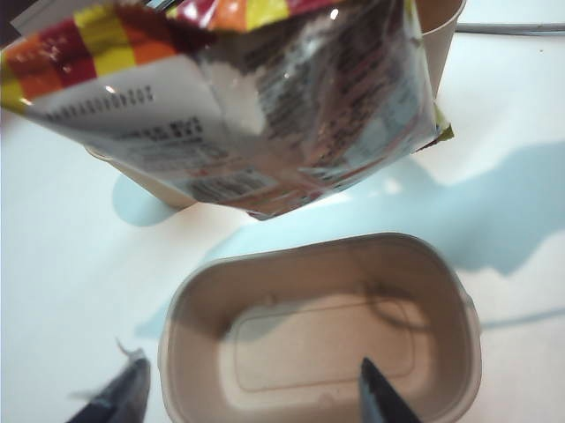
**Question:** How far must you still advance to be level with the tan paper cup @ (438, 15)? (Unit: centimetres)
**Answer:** 28.2 cm more.

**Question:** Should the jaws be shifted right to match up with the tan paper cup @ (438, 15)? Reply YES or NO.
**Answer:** YES

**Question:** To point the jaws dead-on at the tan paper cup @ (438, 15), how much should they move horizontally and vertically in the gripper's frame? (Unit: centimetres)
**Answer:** It's 12.1 cm right and 6.2 cm up in the gripper's frame.

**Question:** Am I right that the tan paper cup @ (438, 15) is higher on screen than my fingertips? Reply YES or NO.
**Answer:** YES.

